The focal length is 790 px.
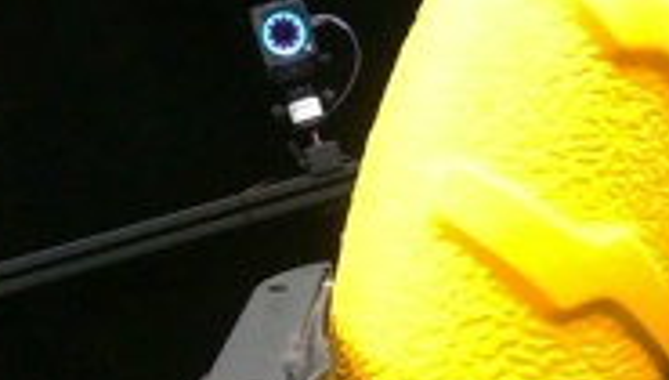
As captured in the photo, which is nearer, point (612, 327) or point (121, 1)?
point (612, 327)

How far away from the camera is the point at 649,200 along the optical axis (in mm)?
78

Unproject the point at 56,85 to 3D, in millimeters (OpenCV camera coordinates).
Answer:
(-351, -130, 1071)

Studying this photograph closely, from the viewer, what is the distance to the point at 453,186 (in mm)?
79

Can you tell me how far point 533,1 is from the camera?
80mm

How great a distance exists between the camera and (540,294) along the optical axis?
0.076 metres

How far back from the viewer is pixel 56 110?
3.513ft

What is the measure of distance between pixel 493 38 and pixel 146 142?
3.377 ft

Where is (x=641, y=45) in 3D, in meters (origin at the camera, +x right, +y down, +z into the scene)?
(0.031, -0.014, 0.077)

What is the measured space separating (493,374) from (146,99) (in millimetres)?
1041

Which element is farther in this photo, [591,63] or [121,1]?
[121,1]

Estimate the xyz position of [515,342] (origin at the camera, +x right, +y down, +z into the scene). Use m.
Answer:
(0.018, 0.015, 0.076)

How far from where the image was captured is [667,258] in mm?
79

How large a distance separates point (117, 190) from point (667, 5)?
1046 millimetres

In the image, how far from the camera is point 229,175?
1.082 meters

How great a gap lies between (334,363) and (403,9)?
40.99 inches

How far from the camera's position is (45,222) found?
1069 mm

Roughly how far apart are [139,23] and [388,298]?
1048 mm

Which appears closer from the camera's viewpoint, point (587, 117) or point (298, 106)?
point (587, 117)

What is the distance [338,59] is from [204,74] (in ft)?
0.578

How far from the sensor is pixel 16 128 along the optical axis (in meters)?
1.068
